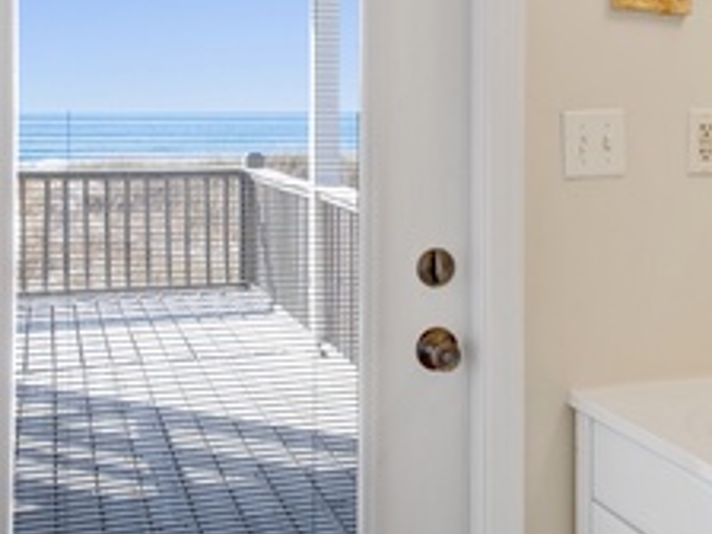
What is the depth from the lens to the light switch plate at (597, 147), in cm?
199.4
